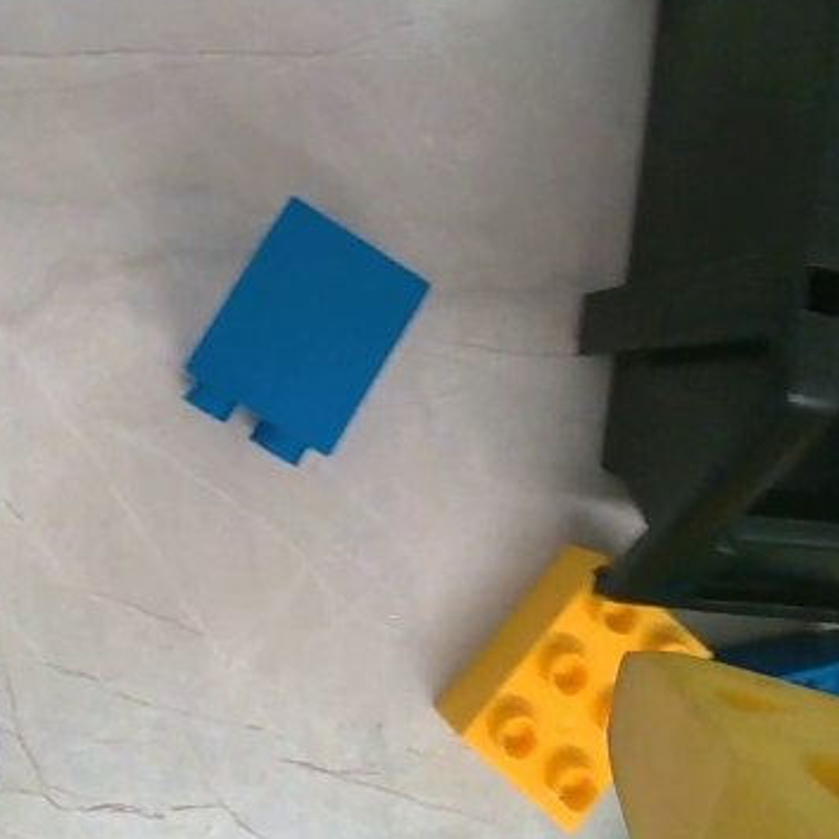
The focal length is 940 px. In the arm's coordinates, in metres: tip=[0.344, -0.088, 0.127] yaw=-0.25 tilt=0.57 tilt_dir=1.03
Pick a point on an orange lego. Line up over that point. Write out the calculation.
Orange lego: at (552, 697)
Where the gripper would land: (207, 562)
Error right in the image ≈ 0.069 m
Error up in the image ≈ -0.027 m
Image right, in the arm's axes = (cos(yaw), sin(yaw)) = (cos(-0.25), sin(-0.25)) = (0.969, -0.247)
Image up, in the arm's axes = (-sin(yaw), cos(yaw)) = (0.247, 0.969)
Move = error right · image right + error up · image up = 0.069 · (0.969, -0.247) + (-0.027) · (0.247, 0.969) = (0.060, -0.043) m
New position = tip + move = (0.344, -0.088) + (0.060, -0.043) = (0.404, -0.131) m
Distance to move = √(0.060² + (-0.043)²) = 0.074 m
Lined up before moving (within 0.02 m)? 0.074 ≥ 0.02, so no
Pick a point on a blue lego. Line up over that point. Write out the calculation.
Blue lego: at (307, 329)
Where the gripper would land: (207, 562)
Error right in the image ≈ 0.016 m
Error up in the image ≈ 0.046 m
Image right, in the arm's axes = (cos(yaw), sin(yaw)) = (cos(-0.25), sin(-0.25)) = (0.969, -0.247)
Image up, in the arm's axes = (-sin(yaw), cos(yaw)) = (0.247, 0.969)
Move = error right · image right + error up · image up = 0.016 · (0.969, -0.247) + 0.046 · (0.247, 0.969) = (0.027, 0.041) m
New position = tip + move = (0.344, -0.088) + (0.027, 0.041) = (0.371, -0.047) m
Distance to move = √(0.027² + 0.041²) = 0.049 m
Lined up before moving (within 0.02 m)? 0.049 ≥ 0.02, so no
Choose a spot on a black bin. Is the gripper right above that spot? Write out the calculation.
Black bin: at (835, 253)
Where the gripper would land: (207, 562)
Error right in the image ≈ 0.086 m
Error up in the image ≈ 0.053 m
Image right, in the arm's axes = (cos(yaw), sin(yaw)) = (cos(-0.25), sin(-0.25)) = (0.969, -0.247)
Image up, in the arm's axes = (-sin(yaw), cos(yaw)) = (0.247, 0.969)
Move = error right · image right + error up · image up = 0.086 · (0.969, -0.247) + 0.053 · (0.247, 0.969) = (0.096, 0.030) m
New position = tip + move = (0.344, -0.088) + (0.096, 0.030) = (0.440, -0.058) m
Distance to move = √(0.096² + 0.030²) = 0.101 m
Lined up (within 0.02 m)? 0.101 ≥ 0.02, so no
